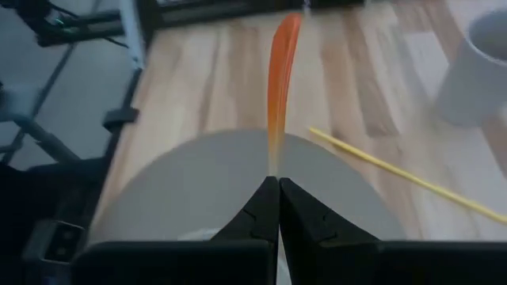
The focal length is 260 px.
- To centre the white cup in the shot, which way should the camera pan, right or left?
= right
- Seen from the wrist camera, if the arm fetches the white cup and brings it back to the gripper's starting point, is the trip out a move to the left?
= no
